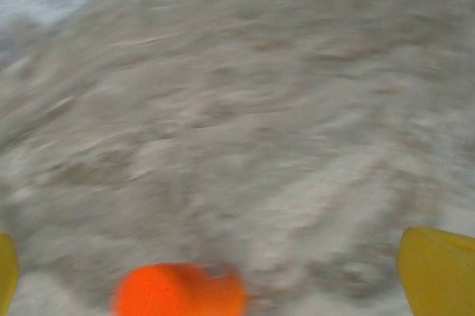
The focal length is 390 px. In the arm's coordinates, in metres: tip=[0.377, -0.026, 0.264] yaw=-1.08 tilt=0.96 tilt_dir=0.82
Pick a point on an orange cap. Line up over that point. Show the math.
Orange cap: pixel (165, 302)
Where the gripper would land: (344, 273)
Offset right in the image ≈ -0.090 m
Offset up in the image ≈ -0.015 m
Image right, in the arm's axes = (cos(yaw), sin(yaw)) = (cos(-1.08), sin(-1.08)) = (0.471, -0.882)
Image up, in the arm's axes = (-sin(yaw), cos(yaw)) = (0.882, 0.471)
Move = offset right × image right + offset up × image up = -0.090 × (0.471, -0.882) + (-0.015) × (0.882, 0.471) = (-0.056, 0.072) m
Goal = tip + move = (0.377, -0.026) + (-0.056, 0.072) = (0.321, 0.046) m
Distance to move = √((-0.056)² + 0.072²) = 0.091 m
Lined up to begin with (within 0.02 m)? 0.091 ≥ 0.02, so no
